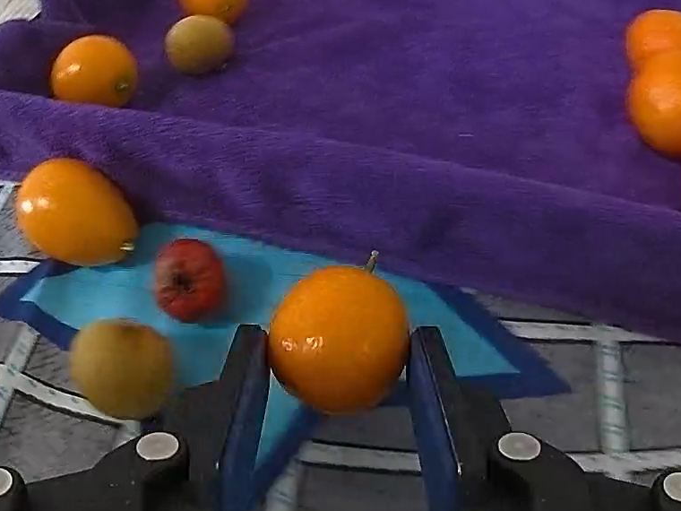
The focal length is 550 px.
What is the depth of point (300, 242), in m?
0.16
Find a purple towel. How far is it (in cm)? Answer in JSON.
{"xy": [418, 94], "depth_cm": 20.6}
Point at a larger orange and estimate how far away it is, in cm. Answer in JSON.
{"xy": [74, 211], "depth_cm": 15.0}
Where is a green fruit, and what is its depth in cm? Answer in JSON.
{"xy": [200, 43], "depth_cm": 20.8}
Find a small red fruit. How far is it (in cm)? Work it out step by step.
Position in the image: (191, 278)
Endpoints: (191, 238), (191, 322)
Size in pixels = 322 - 238 = 84 px
True size ≈ 2.3 cm
Distance from the camera = focal length * true size / size in pixels = 550 * 2.3 / 84 = 15.1 cm
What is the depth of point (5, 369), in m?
0.14
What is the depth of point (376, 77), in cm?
21.4
